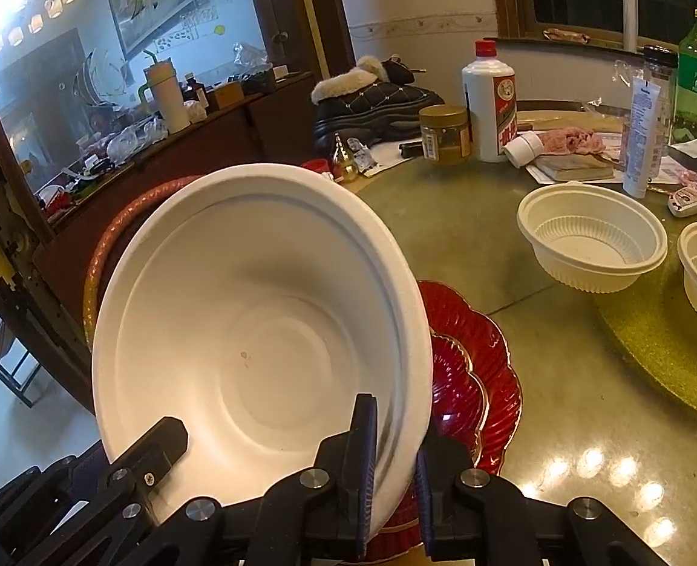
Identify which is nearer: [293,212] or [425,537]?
[425,537]

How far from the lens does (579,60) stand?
3.778ft

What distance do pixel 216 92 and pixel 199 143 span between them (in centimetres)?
21.4

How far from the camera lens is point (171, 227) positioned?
150 millimetres

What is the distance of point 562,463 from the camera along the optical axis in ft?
0.673

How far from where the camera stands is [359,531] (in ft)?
0.211

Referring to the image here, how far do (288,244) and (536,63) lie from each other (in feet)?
5.601

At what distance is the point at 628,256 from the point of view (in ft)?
0.955

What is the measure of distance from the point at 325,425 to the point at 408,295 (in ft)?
0.274

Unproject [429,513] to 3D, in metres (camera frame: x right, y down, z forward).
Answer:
(0.016, 0.049, 0.067)

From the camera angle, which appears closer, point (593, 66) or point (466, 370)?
point (466, 370)

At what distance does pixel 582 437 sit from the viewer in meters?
0.214

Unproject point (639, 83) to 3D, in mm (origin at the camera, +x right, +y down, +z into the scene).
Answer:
(346, -260, 303)

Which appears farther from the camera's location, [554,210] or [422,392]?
[554,210]

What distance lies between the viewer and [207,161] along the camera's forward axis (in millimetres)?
1183

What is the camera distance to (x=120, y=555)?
0.063 m

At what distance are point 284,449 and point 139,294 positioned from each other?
3.89 inches

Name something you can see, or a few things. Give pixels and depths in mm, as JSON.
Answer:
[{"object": "jar", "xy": [445, 135], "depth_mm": 488}]
